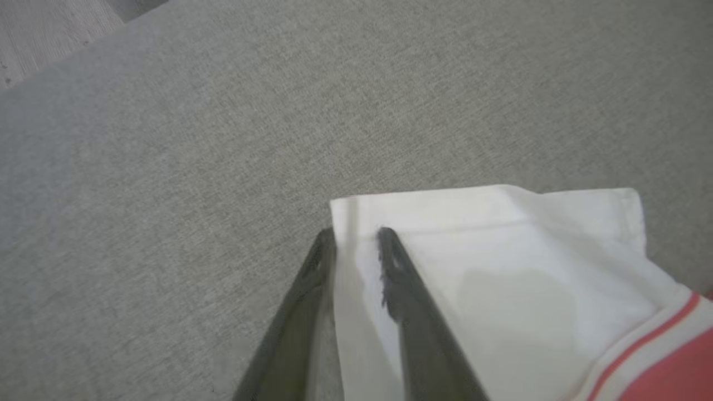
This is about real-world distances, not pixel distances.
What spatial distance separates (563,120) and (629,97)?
0.038m

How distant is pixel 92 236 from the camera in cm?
9.9

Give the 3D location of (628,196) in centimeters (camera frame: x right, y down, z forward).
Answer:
(11.3, -0.7, 10.8)

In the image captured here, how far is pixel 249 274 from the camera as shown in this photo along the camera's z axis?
0.325ft

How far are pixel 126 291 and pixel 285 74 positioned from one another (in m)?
0.104

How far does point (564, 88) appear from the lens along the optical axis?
0.115 meters

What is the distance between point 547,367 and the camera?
0.096m

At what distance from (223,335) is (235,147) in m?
0.070

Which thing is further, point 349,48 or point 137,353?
point 349,48

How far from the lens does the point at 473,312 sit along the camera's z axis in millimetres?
97

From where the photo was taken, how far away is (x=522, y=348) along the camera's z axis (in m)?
0.096

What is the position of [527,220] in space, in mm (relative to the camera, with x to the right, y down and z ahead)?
(65, 3, 102)

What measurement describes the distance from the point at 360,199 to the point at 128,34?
0.132 meters

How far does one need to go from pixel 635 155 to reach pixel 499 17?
0.085 m

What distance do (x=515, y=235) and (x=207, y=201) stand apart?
0.117 metres

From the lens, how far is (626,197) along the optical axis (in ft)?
0.354

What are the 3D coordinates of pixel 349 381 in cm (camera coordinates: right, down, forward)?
(-0.2, 5.9, 9.3)

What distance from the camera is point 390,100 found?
111mm

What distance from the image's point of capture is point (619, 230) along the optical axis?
102 mm
